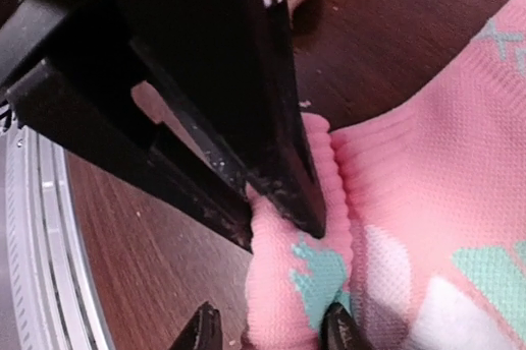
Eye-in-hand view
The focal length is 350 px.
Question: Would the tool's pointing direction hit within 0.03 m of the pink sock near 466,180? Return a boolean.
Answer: False

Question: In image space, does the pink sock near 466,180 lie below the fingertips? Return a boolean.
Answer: False

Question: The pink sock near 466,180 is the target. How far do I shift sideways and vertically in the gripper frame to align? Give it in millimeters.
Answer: right: 55, up: 41

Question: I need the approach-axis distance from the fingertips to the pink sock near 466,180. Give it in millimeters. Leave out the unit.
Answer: 11

